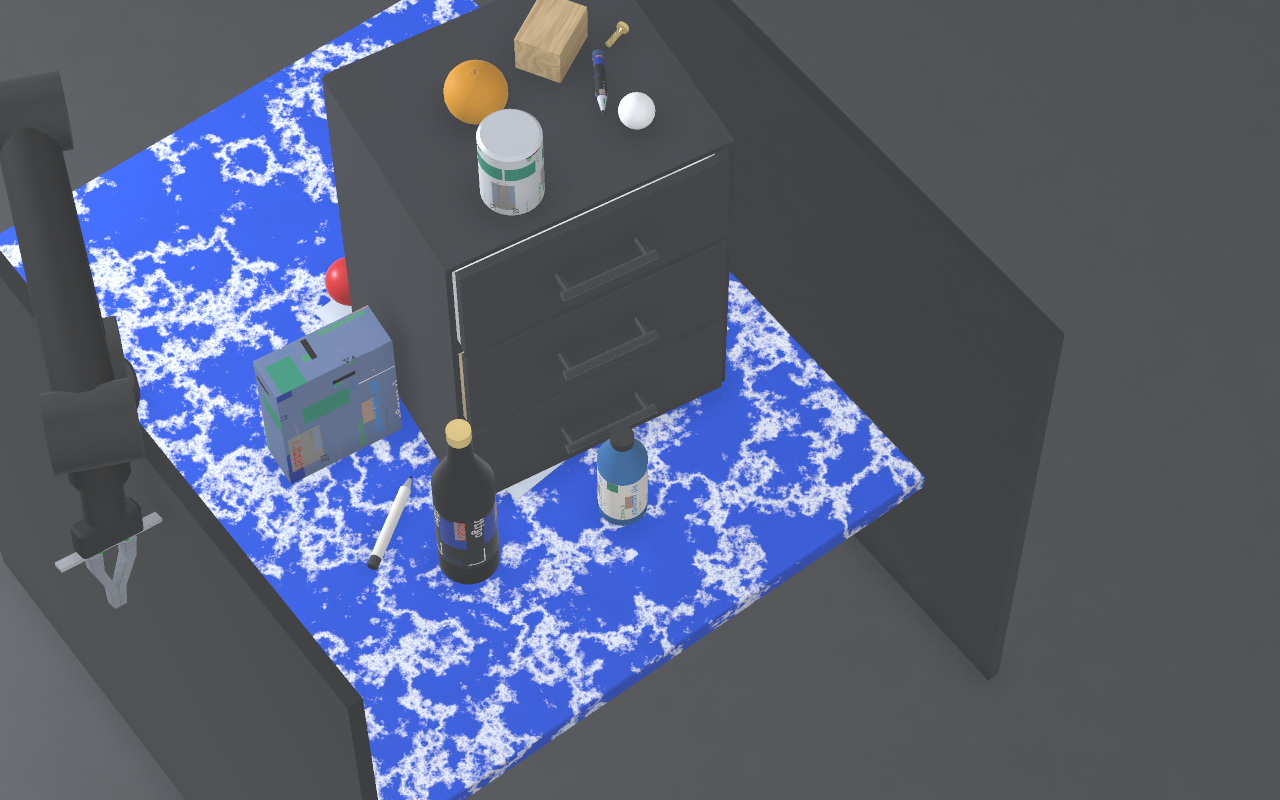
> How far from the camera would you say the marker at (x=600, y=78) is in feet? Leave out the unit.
12.8
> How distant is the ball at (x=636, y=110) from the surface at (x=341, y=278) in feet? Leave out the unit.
2.1
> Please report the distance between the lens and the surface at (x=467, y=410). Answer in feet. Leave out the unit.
13.2
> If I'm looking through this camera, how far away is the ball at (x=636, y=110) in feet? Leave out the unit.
12.6
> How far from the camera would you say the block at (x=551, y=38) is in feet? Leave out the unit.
12.7
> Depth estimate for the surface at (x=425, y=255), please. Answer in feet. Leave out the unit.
12.5
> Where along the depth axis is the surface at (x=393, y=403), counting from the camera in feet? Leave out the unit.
13.8
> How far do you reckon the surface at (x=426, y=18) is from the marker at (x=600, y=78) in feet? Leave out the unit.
2.5
